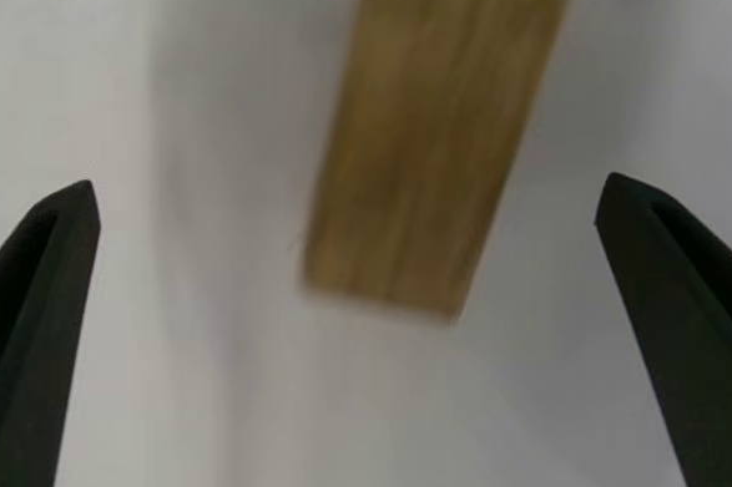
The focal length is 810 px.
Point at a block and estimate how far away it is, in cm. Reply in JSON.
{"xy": [437, 120], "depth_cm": 11.8}
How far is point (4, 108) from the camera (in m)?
0.15
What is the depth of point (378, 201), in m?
0.12
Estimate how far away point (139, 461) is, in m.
0.20
